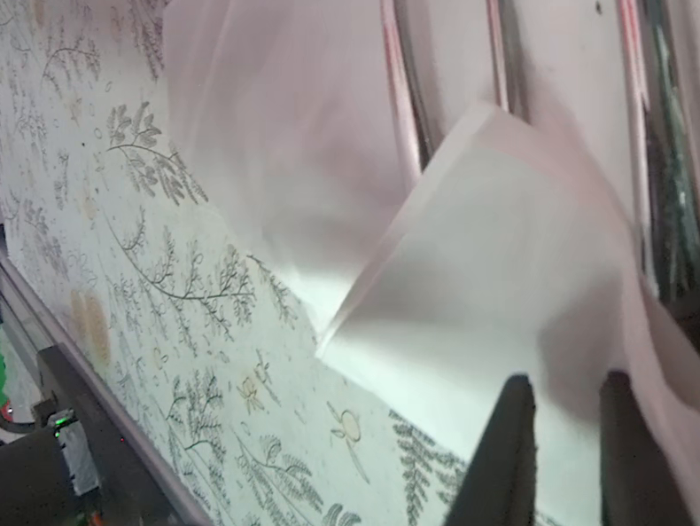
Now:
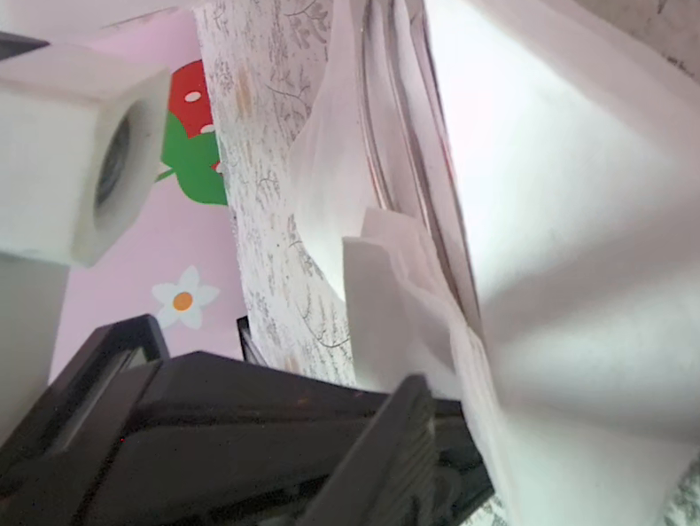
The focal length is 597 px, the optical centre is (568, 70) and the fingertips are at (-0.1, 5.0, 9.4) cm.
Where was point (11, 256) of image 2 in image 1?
out of view
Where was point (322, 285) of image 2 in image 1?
[176, 213]
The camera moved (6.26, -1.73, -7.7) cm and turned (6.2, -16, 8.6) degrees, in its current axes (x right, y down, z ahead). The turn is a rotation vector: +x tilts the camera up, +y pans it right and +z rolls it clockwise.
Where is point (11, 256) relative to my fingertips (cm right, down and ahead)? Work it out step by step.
In image 1: out of view, so can't triangulate
Depth: about 10.3 cm
Right of the camera: about -9.7 cm
Down from the camera: about 3.0 cm
Offset = (right, down, depth) - fingertips = (-9.7, 3.0, 10.3) - (-0.1, 5.0, 9.4) = (-9.6, -2.0, 0.9) cm
Is that point where the fingertips would close? no
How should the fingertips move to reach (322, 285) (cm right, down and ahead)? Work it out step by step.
In image 1: (176, 213)
Lens distortion: small
With the camera's turn undone = (176, 213) rotated by (-6.2, 16, -8.6) degrees = (400, 302)
Disparity in x = 400 - 322 = 78 px
Pixels from centre = 400 - 568 = -168 px
Depth = (focal length * move right - pixels from centre * move ahead) / disparity = (597 * 6.26 - (-168) * (-7.7)) / 78 = (3737.22 - 1293.6) / 78 = 2443.62 / 78 = 31.3 cm
Right of the camera: about -13.0 cm
Down from the camera: about 10.6 cm
Offset = (right, down, depth) - fingertips = (-13.0, 10.6, 31.3) - (-0.1, 5.0, 9.4) = (-12.9, 5.6, 21.9) cm
Is that point where the fingertips would close? no
